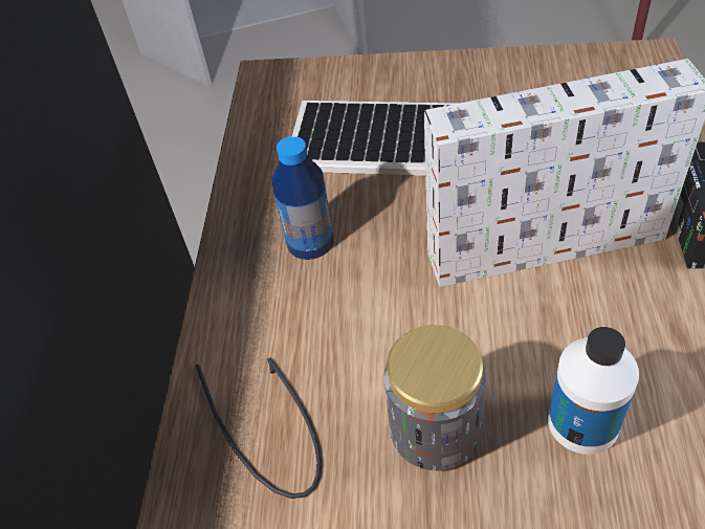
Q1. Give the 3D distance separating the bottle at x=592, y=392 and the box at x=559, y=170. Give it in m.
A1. 0.225 metres

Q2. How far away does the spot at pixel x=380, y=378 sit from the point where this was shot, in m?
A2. 0.780 metres

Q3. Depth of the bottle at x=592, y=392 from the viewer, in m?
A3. 0.636 metres

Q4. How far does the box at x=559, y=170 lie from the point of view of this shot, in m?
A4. 0.744 metres

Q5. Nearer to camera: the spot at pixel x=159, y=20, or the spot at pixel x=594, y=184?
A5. The spot at pixel x=594, y=184

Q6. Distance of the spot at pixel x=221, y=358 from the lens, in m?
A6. 0.814 metres

